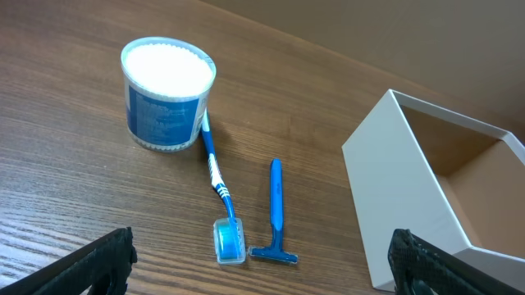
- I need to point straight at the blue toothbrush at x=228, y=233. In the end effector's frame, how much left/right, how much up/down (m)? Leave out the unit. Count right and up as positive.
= -0.029, -0.093
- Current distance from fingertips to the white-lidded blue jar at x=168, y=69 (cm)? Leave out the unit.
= 19.0
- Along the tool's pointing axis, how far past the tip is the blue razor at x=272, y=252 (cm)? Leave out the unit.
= 9.6
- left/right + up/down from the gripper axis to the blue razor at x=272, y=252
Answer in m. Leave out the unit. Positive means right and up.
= 0.009, -0.110
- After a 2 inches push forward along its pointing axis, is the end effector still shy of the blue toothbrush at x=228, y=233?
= Yes.
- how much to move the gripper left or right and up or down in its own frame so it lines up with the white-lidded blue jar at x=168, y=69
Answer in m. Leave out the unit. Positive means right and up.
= -0.083, 0.032
